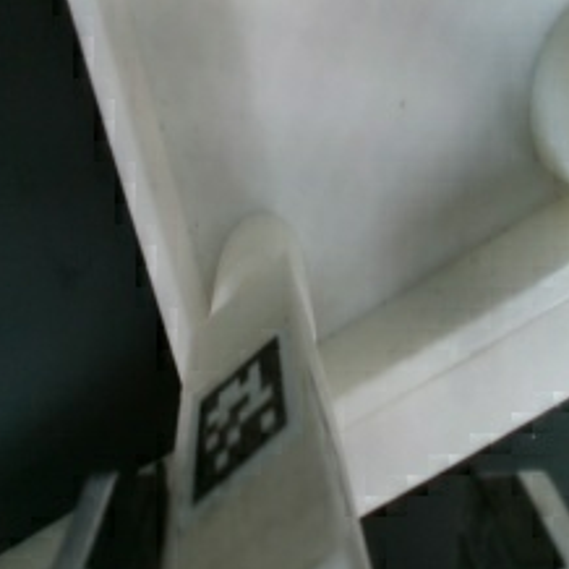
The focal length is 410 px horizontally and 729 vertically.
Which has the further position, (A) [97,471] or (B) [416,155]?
(A) [97,471]

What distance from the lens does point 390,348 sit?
5.28 inches

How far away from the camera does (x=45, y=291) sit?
0.476ft

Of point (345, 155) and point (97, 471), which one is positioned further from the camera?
point (97, 471)

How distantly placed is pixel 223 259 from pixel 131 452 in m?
0.060

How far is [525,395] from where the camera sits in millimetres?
132

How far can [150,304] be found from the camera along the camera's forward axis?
148mm

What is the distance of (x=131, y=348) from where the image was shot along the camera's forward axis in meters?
0.151

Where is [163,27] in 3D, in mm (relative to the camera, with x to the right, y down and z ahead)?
(-38, -45, 128)

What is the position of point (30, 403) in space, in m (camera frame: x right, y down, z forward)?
(-0.094, 0.025, 0.154)

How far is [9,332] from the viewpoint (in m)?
0.148

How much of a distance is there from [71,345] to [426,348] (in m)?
0.123

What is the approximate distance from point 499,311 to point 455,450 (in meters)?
0.029

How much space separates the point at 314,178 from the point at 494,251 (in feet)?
0.210

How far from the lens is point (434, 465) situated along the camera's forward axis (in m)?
0.136

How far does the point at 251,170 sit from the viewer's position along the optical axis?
0.139m

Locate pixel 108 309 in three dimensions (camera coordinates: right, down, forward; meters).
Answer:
(-0.063, 0.005, 0.148)

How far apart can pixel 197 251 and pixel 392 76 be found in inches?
2.90

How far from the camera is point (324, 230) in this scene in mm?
144

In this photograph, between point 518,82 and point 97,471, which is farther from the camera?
point 97,471
